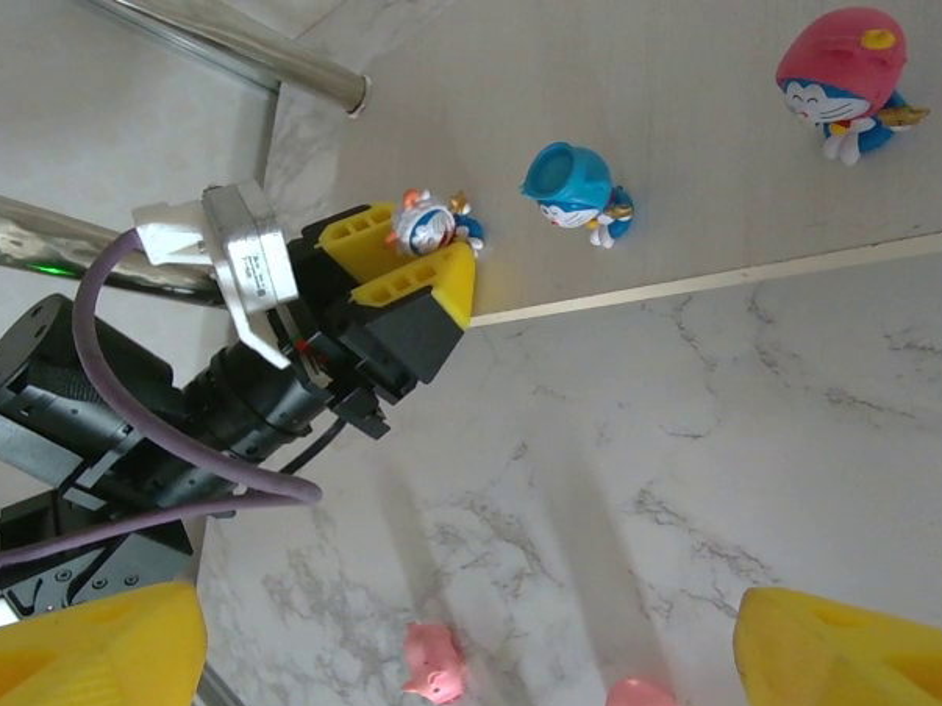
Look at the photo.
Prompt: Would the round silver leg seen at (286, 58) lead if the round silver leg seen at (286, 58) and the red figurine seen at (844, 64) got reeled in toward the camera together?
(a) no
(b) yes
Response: a

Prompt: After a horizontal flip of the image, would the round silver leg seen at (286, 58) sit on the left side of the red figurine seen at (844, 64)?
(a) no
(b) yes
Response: a

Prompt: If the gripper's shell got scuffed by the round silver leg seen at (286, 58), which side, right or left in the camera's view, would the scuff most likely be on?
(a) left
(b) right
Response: a

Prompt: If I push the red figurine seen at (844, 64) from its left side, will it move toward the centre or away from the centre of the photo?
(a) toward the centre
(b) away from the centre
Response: b

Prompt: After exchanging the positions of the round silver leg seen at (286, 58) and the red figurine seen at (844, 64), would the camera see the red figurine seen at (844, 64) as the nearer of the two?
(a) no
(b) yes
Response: a

